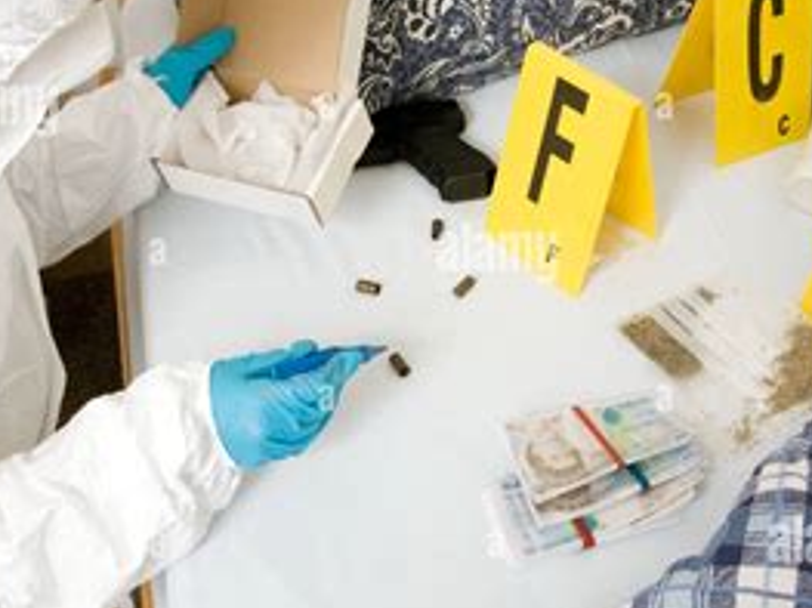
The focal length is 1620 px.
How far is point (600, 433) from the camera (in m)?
1.249
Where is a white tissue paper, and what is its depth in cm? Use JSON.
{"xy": [257, 137], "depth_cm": 141.7}
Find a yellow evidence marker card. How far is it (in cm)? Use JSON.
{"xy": [569, 168], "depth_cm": 134.5}
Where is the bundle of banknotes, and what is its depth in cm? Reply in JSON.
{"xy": [597, 473], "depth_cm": 121.9}
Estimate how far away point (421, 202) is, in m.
1.451
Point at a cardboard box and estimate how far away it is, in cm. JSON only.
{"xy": [285, 35], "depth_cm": 145.1}
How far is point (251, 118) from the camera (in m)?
1.423
